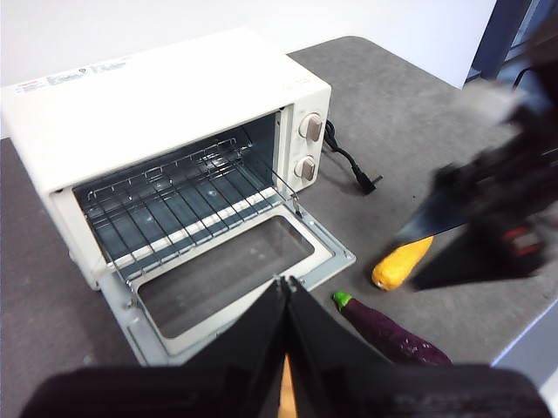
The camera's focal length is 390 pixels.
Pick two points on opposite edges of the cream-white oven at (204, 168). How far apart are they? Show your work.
True span ≈ 35.6 cm
Edges: (64, 239), (327, 107)
Span in pixels = sqrt((327 - 64)^2 + (239 - 107)^2) = 294 px
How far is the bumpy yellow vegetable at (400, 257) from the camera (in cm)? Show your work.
True span ≈ 3.2 cm
Edges: (394, 251), (411, 268)
Span in pixels = sqrt((411 - 394)^2 + (268 - 251)^2) = 24 px
Depth = focal length * true span / span in pixels = 390 * 3.2 / 24 = 52.0 cm
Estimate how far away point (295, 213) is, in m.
0.577
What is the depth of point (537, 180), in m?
0.285
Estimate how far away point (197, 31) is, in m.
0.818
